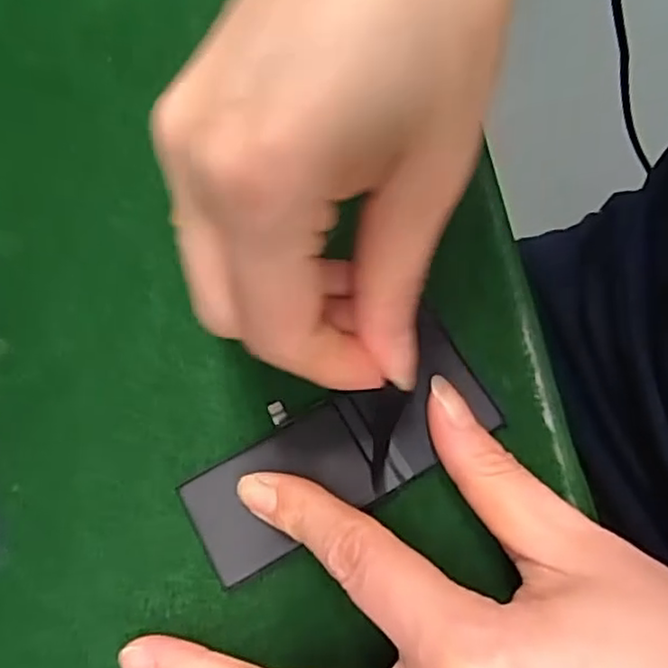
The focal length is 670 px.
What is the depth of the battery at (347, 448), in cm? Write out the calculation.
Opposite edges: (195, 526), (466, 364)
Real span ≈ 9.4 cm
Apparent span = √((466 - 195)² + (526 - 364)²) = 316 px
Depth = focal length × real span / apparent span = 670 × 9.4 / 316 = 19.9 cm
